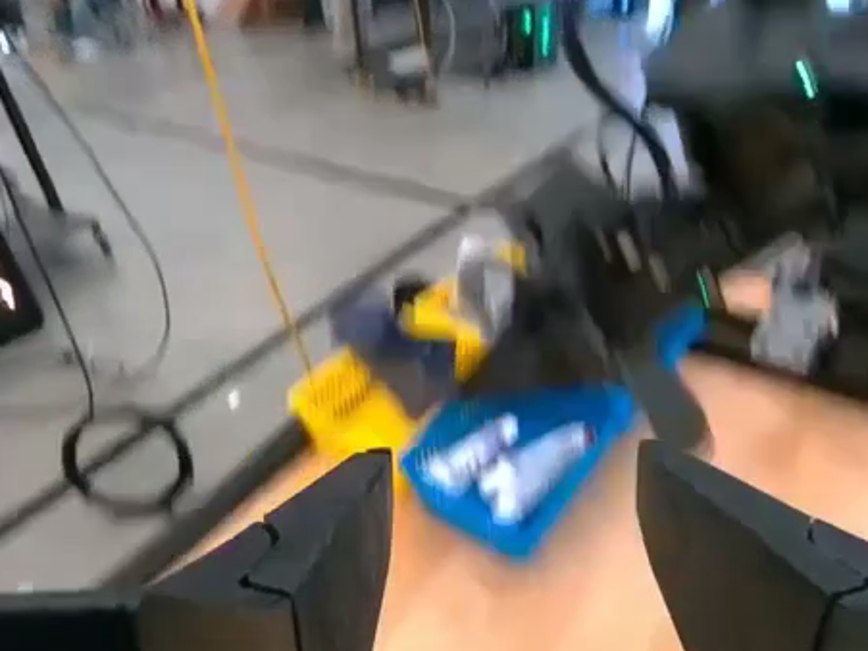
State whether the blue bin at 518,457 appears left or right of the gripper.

Looks like right.

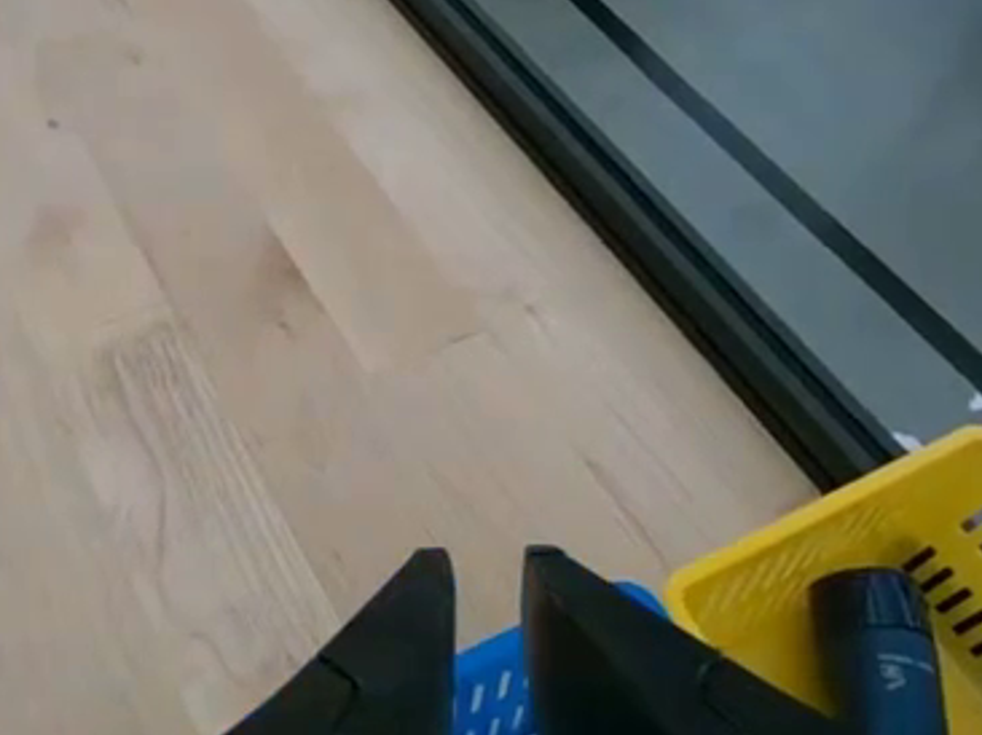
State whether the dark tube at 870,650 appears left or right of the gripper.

Looks like right.

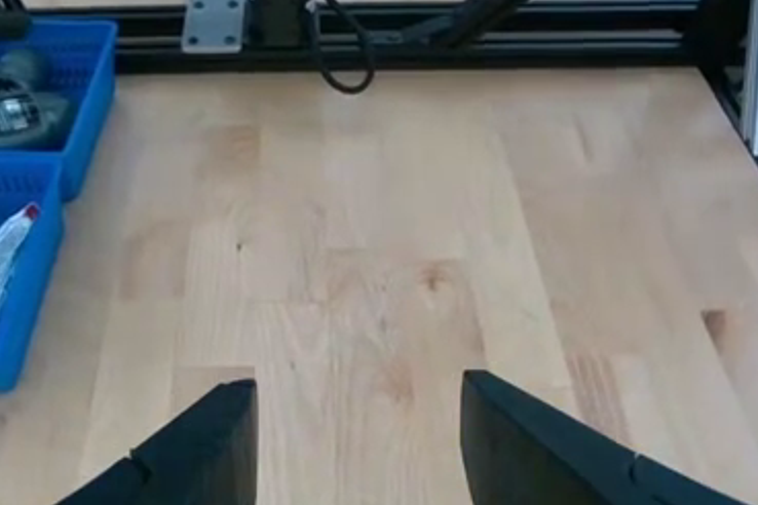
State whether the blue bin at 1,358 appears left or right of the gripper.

Looks like left.

